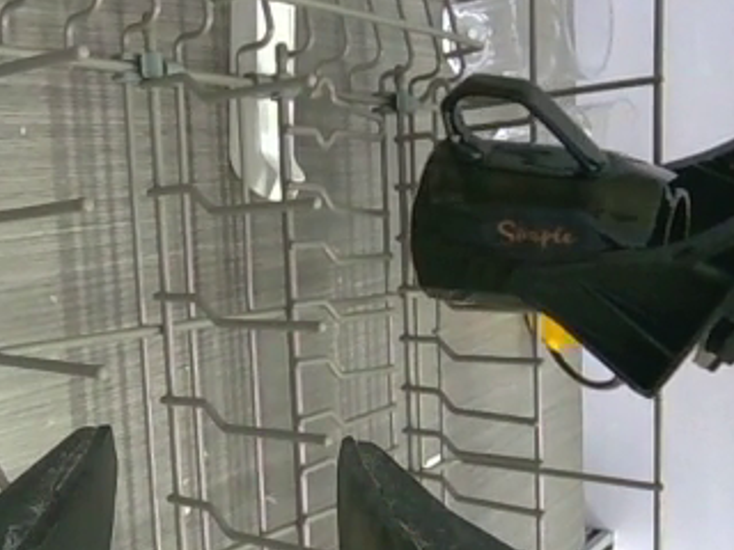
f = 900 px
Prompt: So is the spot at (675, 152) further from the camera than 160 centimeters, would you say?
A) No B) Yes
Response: A) No

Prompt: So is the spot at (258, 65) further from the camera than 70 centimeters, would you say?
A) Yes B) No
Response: B) No

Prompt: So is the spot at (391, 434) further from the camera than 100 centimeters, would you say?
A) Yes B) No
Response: B) No

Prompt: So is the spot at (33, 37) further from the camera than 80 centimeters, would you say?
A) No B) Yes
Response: A) No

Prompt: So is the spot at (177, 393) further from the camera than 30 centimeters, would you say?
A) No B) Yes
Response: B) Yes

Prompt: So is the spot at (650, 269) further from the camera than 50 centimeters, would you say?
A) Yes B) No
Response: B) No

